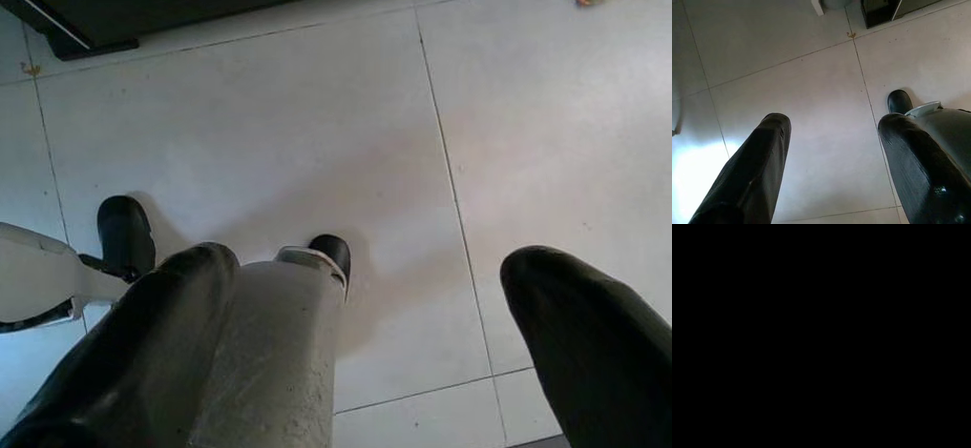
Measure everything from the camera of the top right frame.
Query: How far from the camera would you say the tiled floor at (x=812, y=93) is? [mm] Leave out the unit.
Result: 649
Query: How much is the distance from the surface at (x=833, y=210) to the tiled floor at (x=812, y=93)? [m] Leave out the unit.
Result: 0.42
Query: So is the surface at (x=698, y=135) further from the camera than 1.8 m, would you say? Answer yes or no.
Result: No.
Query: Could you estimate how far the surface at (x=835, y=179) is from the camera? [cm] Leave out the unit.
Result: 66
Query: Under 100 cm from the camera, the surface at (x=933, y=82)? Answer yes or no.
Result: Yes.
